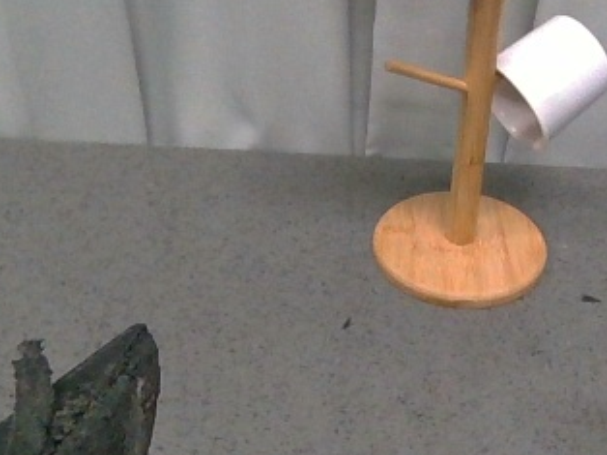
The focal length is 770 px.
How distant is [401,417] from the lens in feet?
1.463

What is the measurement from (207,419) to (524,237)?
0.269 m

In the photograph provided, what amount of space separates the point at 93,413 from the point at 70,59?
63.3 centimetres

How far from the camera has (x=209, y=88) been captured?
677 mm

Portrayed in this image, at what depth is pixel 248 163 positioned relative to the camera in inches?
26.67

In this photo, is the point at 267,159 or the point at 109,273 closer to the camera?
the point at 109,273

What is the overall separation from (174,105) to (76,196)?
11.9 cm

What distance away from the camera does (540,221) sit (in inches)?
23.69

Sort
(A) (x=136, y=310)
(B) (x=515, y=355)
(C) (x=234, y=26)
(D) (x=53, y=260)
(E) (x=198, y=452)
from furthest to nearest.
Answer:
(C) (x=234, y=26) → (D) (x=53, y=260) → (A) (x=136, y=310) → (B) (x=515, y=355) → (E) (x=198, y=452)

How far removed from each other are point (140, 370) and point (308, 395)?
0.375 m

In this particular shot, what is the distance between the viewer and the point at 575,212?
0.614 meters

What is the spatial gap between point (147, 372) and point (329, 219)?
51.1 cm

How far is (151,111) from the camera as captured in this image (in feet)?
2.303

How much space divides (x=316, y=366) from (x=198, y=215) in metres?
0.186

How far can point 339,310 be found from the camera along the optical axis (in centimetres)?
52.2

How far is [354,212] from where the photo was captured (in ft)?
2.024

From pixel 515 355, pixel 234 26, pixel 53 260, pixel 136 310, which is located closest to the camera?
pixel 515 355

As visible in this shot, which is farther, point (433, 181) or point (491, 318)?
point (433, 181)

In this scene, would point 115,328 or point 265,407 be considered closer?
point 265,407

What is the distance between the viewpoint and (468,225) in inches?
21.65

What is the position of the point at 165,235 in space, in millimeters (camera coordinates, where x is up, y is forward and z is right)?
(-6, 594, -101)

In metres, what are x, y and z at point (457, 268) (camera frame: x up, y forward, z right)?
(-0.029, 0.538, 0.109)

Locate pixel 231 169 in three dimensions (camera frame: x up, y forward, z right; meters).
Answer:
(0.050, 0.671, -0.060)
